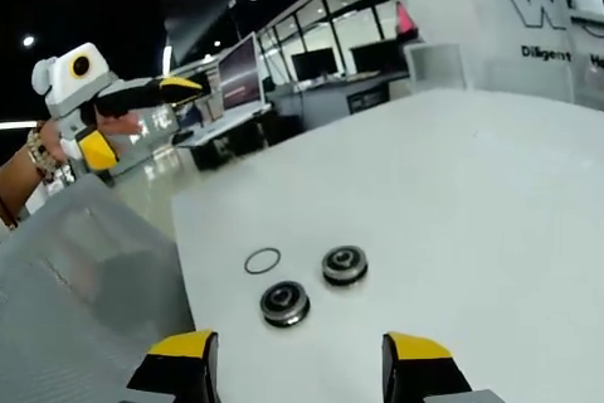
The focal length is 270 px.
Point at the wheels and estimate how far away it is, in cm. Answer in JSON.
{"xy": [286, 302], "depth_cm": 21.0}
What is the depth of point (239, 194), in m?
0.512
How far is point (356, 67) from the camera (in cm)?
351.8
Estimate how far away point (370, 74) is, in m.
2.319
